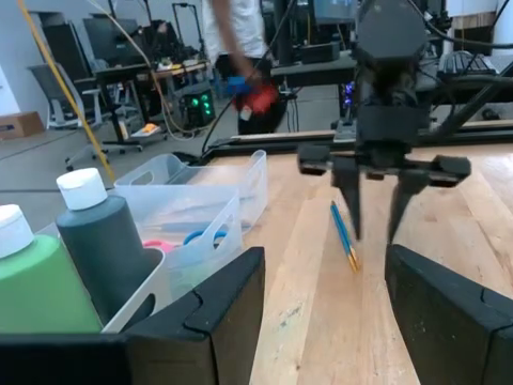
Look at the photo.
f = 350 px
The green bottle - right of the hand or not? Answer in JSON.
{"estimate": false}
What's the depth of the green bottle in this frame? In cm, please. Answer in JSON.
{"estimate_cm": 19.2}
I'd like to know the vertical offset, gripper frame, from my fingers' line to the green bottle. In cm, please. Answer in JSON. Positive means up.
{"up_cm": -5.5}
